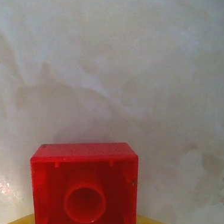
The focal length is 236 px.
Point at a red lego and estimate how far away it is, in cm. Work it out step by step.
Pixel: (84, 196)
Edge pixels: (35, 211), (135, 211)
Size in the image = 135 - 35 = 100 px
Physical size ~ 3.0 cm
Distance = focal length * physical size / size in the image = 236 * 3.0 / 100 = 7.1 cm
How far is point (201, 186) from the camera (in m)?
0.092
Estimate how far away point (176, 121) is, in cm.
8.8
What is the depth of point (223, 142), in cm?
8.8
